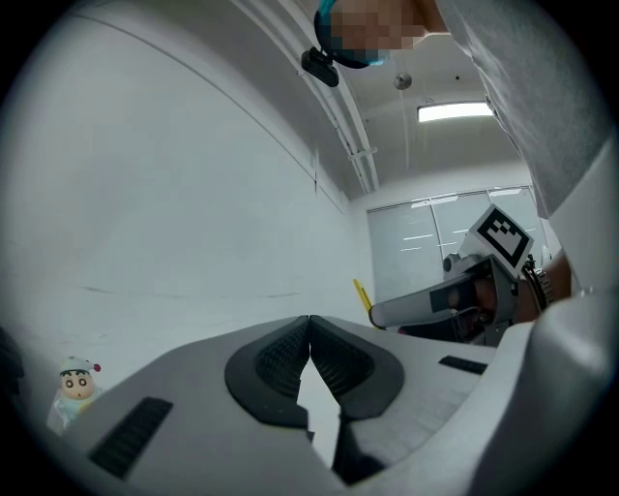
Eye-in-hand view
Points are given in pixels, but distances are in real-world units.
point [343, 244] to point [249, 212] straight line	54.8 inches
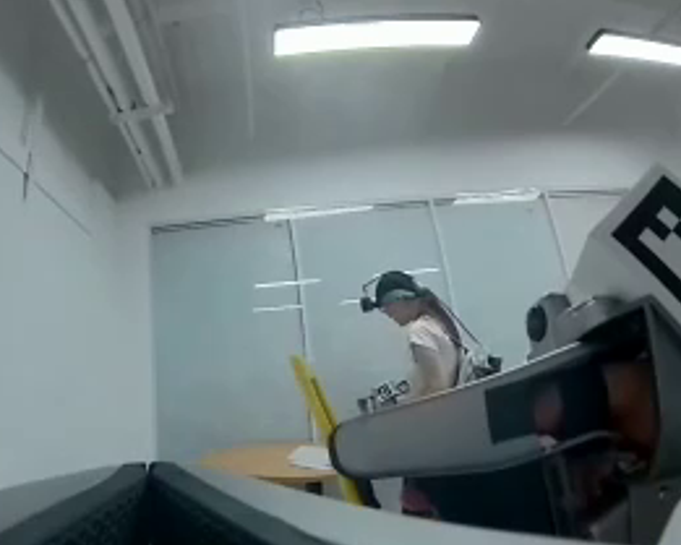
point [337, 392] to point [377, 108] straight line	88.5 inches
